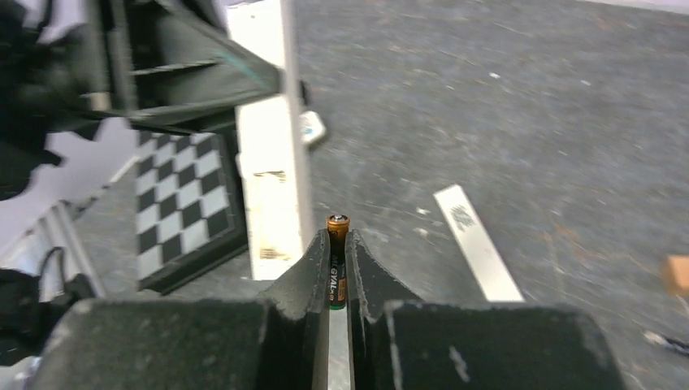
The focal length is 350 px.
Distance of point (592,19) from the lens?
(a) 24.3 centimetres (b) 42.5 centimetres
(b) 42.5 centimetres
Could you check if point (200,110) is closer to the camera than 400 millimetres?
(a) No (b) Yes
(b) Yes
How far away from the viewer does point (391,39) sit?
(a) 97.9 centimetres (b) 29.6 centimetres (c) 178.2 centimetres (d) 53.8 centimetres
(d) 53.8 centimetres
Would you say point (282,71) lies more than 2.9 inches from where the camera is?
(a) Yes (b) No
(a) Yes
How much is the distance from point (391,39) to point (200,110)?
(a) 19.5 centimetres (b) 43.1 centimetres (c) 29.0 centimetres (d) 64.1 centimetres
(b) 43.1 centimetres
